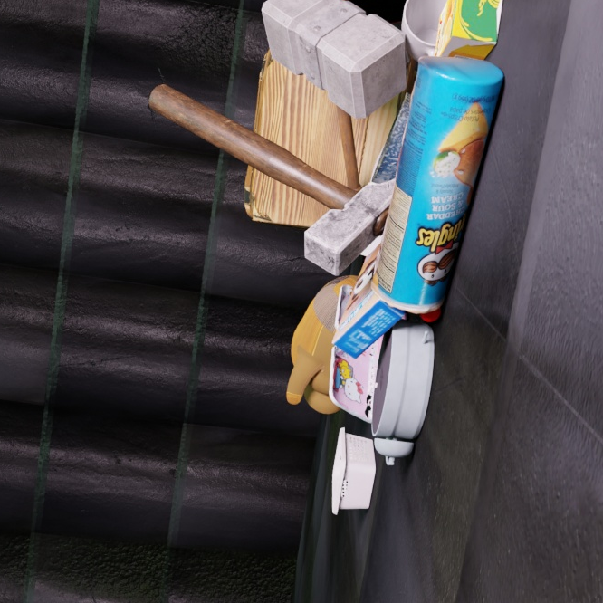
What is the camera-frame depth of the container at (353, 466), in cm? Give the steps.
Opposite edges: (344, 428), (332, 513)
True size across the line of sight ≈ 12.1 cm
Size in the image = √((344 − 332)² + (513 − 428)²) = 86 px
Focal length ≈ 830 px
Depth = focal length × true size ÷ size in the image = 830 × 12.1 ÷ 86 = 116.8 cm
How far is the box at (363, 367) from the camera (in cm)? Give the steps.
Opposite edges: (352, 290), (339, 408)
True size across the line of sight ≈ 15.0 cm
Size in the image = √((352 − 339)² + (408 − 290)²) = 119 px
Depth = focal length × true size ÷ size in the image = 830 × 15.0 ÷ 119 = 104.6 cm
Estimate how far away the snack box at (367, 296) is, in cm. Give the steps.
Opposite edges: (383, 249), (333, 344)
True size across the line of sight ≈ 11.3 cm
Size in the image = √((383 − 333)² + (344 − 249)²) = 107 px
Depth = focal length × true size ÷ size in the image = 830 × 11.3 ÷ 107 = 87.7 cm
